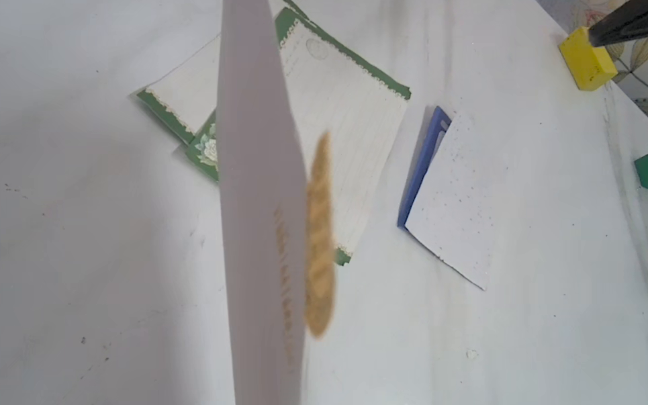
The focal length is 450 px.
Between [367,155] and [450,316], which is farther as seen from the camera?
[367,155]

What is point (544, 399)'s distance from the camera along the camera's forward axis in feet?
1.084

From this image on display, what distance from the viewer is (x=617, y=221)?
473 mm

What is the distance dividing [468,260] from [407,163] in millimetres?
85

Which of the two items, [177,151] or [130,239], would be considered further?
[177,151]

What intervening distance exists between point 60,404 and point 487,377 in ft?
0.872

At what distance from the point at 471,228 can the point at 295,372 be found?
310mm

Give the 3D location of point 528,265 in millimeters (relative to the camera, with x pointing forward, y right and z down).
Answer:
(384, 168, 51)

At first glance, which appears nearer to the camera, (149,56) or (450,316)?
(149,56)

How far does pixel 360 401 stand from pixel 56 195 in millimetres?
203

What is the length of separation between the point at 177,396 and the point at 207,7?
0.257 metres

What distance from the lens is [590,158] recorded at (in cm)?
50.0

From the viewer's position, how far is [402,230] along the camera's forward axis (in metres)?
0.336

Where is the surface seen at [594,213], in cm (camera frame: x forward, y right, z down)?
(46.0, 26.3, 1.2)

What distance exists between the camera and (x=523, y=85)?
49.8cm

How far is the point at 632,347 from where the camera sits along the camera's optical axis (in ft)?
1.321

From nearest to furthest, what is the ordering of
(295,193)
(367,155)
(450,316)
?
(295,193) < (450,316) < (367,155)

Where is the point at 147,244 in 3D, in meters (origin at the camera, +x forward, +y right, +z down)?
(0.245, -0.099, 0.022)

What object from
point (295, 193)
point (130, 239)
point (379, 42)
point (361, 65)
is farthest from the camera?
point (379, 42)

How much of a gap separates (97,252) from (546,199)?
0.384 metres

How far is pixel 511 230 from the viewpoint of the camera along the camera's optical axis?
0.392 m

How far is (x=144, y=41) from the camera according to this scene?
302mm

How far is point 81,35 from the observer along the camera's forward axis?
283mm
